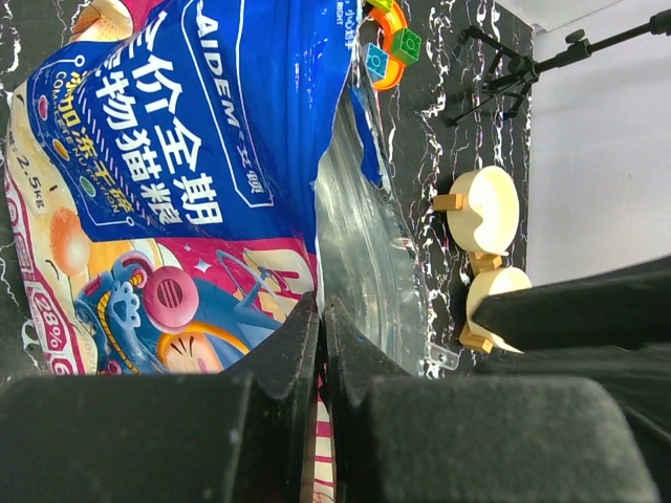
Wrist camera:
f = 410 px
- From this vantage point, how far off is pixel (419, 191) in inches? Round it.
= 23
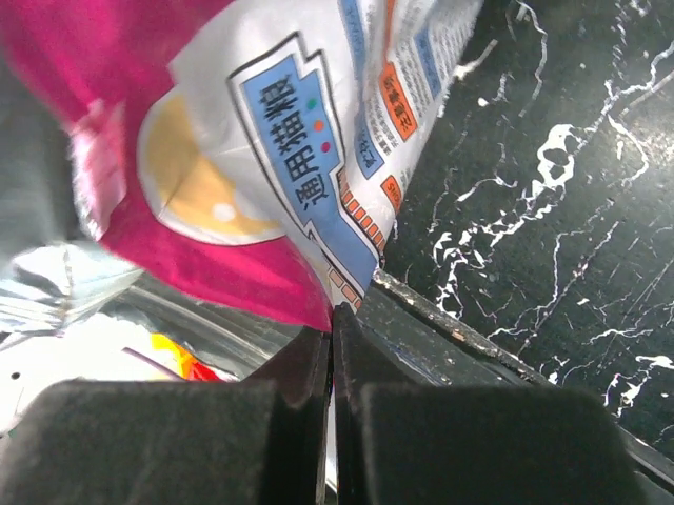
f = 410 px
- From this vantage point, how far off is pixel (511, 138) in inches? Round it.
= 11
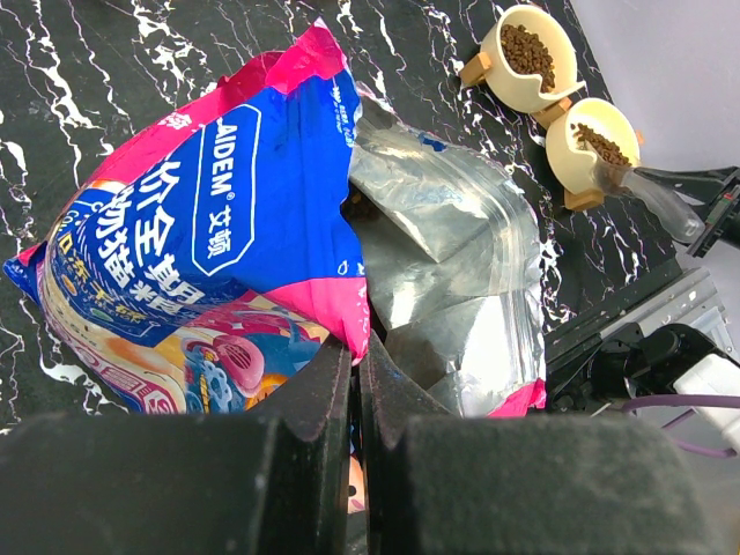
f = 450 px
- From this vantage point, how far off is pixel (696, 75) in inches? Round it.
= 24
